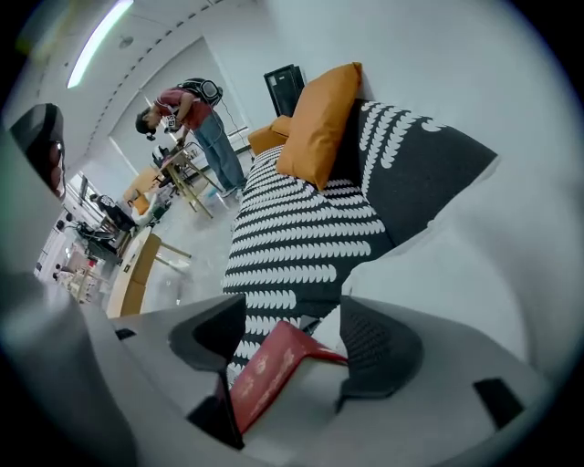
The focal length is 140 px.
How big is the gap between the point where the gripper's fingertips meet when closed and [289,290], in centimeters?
23.9

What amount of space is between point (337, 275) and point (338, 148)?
0.433 m

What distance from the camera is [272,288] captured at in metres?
0.340

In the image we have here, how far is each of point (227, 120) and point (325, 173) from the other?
9.938 ft

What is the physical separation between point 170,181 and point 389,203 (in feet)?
12.033

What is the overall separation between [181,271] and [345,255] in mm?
1418

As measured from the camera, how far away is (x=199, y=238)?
124.3 cm

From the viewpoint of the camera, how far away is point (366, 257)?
33.1 cm

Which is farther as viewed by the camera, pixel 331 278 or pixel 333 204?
pixel 333 204

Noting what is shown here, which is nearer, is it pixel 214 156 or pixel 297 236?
pixel 297 236

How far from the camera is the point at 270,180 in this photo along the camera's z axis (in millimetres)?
690

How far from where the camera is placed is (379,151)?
1.028ft

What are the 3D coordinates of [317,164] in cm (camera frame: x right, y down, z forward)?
(8.2, -22.5, 43.9)

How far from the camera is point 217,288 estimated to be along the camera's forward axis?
2.766ft

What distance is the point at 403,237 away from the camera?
293 mm

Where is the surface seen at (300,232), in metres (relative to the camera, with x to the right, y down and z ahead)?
(0.023, 0.005, 0.425)

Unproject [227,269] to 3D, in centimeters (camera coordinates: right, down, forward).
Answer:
(-23.0, 13.7, 44.4)

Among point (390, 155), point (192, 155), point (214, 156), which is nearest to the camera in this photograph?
point (390, 155)

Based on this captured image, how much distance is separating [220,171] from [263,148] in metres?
0.613

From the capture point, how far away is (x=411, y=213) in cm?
25.6

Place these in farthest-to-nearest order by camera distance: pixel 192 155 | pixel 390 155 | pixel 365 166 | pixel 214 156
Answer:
pixel 192 155 > pixel 214 156 > pixel 365 166 > pixel 390 155

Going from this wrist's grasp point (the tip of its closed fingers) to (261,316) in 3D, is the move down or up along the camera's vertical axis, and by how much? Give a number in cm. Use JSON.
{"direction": "down", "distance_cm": 16.2}

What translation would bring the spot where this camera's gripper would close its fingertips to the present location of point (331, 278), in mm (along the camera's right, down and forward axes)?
(101, 65, 211)

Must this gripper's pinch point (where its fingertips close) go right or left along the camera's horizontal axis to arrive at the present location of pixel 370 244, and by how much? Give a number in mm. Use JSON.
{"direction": "right", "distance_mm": 223}

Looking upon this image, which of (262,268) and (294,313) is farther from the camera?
(262,268)

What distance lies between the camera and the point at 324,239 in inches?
15.28

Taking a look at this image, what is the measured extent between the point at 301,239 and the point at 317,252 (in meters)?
0.064
